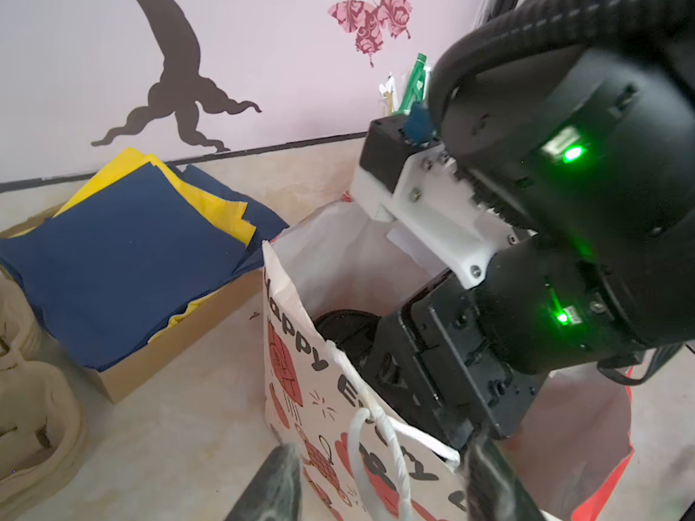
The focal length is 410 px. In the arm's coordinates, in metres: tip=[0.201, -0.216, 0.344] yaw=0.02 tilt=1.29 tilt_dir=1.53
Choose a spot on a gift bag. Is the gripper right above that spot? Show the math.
Gift bag: at (295, 368)
Where the gripper would land: below the picture
Gap right in the picture ≈ -0.022 m
Gap up in the picture ≈ 0.092 m
Picture right, in the arm's axes = (cos(yaw), sin(yaw)) = (cos(0.02), sin(0.02)) = (1.000, 0.020)
Picture up, in the arm's axes = (-sin(yaw), cos(yaw)) = (-0.020, 1.000)
Move = gap right × picture right + gap up × picture up = -0.022 × (1.000, 0.020) + 0.092 × (-0.020, 1.000) = (-0.024, 0.092) m
New position = tip + move = (0.201, -0.216) + (-0.024, 0.092) = (0.177, -0.124) m
Distance to move = √((-0.024)² + 0.092²) = 0.095 m
Lined up (within 0.02 m)? 0.095 ≥ 0.02, so no
